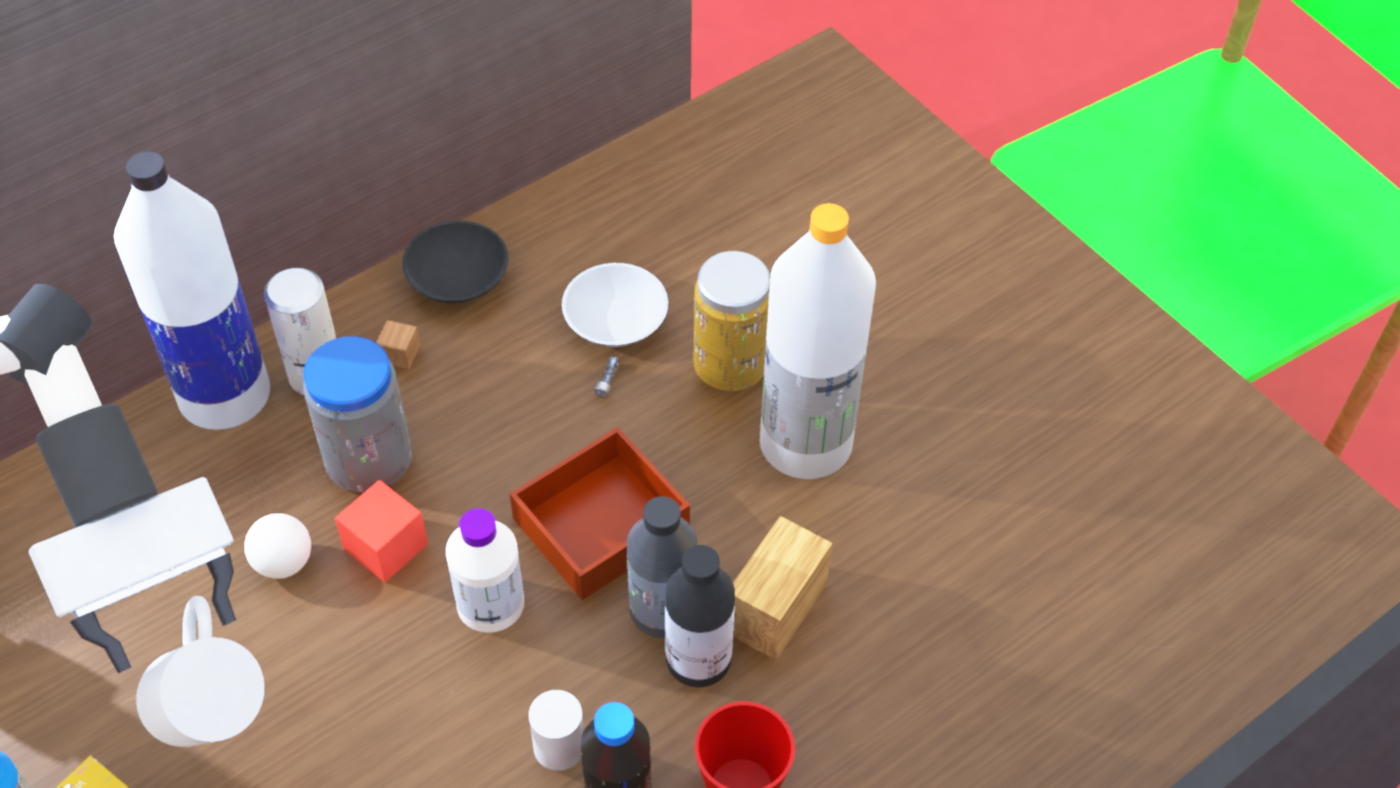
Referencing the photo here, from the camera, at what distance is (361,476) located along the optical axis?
1579 millimetres

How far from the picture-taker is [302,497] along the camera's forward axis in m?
1.604

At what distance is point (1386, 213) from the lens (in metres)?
2.149

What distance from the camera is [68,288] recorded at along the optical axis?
191.5 cm

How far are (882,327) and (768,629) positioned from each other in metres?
0.388

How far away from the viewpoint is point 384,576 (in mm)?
1543

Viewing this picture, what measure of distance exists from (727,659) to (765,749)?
3.54 inches

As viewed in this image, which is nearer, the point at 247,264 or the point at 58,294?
the point at 58,294

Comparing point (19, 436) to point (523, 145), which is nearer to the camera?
point (19, 436)

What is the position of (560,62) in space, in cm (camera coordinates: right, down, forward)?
(-17.4, -41.4, 217.6)

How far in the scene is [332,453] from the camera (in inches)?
61.39

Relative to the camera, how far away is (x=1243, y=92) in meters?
2.274

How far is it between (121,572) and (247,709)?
14.0cm

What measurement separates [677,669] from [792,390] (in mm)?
260

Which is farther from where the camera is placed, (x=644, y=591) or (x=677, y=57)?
(x=677, y=57)

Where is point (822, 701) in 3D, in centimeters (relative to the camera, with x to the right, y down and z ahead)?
(10.4, 26.2, 148.7)

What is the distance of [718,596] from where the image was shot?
4.586 ft
